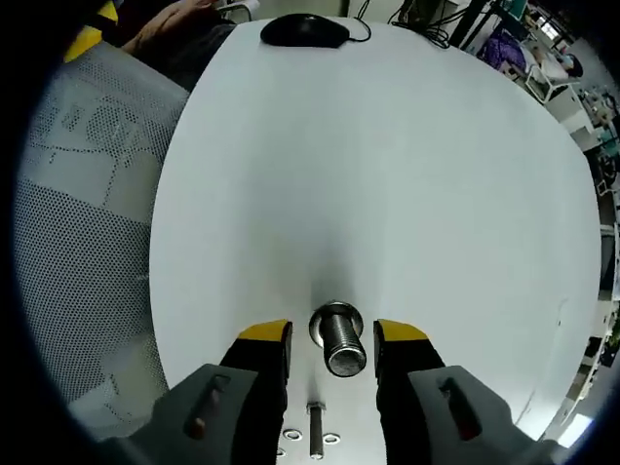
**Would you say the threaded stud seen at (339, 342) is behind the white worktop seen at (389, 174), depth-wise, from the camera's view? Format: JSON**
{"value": false}

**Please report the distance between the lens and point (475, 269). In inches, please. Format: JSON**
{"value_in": 5.7}

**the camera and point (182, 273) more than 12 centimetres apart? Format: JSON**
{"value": true}

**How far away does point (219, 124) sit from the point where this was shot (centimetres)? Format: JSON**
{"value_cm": 16.9}

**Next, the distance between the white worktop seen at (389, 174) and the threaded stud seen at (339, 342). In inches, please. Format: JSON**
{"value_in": 5.3}

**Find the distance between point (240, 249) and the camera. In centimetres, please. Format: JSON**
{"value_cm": 15.5}

